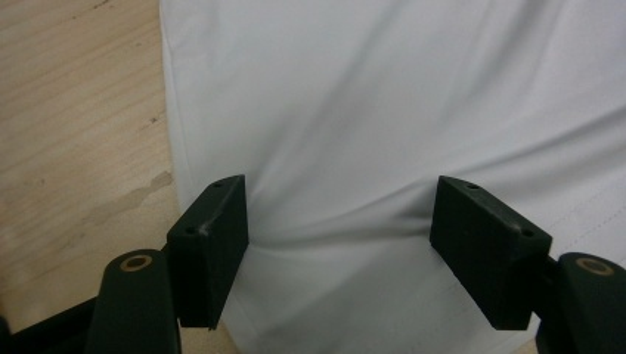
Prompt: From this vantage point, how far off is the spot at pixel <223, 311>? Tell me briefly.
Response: Along the camera's viewing axis, the spot at pixel <223, 311> is 10.5 centimeters out.

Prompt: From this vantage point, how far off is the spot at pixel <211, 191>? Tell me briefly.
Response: Along the camera's viewing axis, the spot at pixel <211, 191> is 8.4 centimeters out.

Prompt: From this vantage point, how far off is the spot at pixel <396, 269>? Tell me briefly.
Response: Along the camera's viewing axis, the spot at pixel <396, 269> is 10.7 centimeters out.

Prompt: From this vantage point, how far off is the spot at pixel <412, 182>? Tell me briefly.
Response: Along the camera's viewing axis, the spot at pixel <412, 182> is 11.5 centimeters out.

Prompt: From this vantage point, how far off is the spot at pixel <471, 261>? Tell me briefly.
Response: Along the camera's viewing axis, the spot at pixel <471, 261> is 7.8 centimeters out.

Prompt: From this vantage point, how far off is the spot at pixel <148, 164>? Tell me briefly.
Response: Along the camera's viewing axis, the spot at pixel <148, 164> is 11.7 centimeters out.

